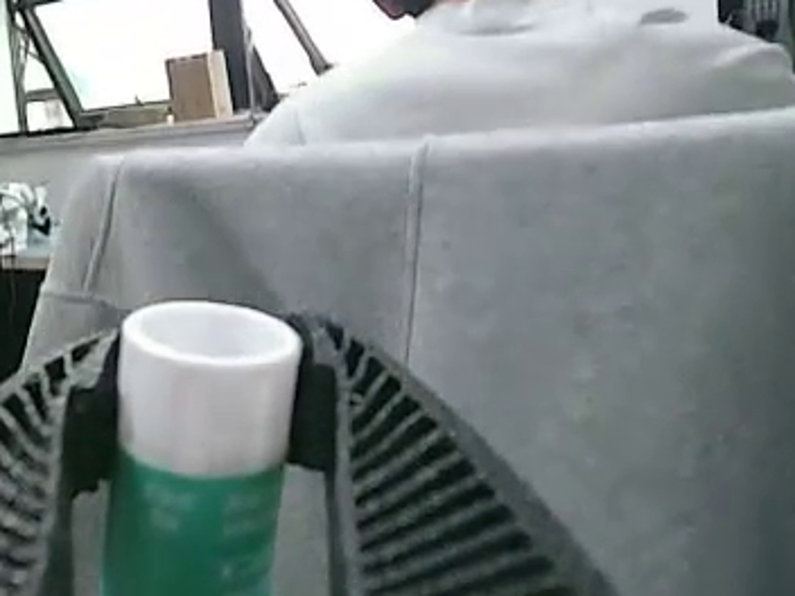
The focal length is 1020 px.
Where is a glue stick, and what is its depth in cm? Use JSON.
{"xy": [186, 547], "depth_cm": 11.8}
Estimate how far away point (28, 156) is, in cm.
315.4
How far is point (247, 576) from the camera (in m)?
0.121
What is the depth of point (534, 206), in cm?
47.3
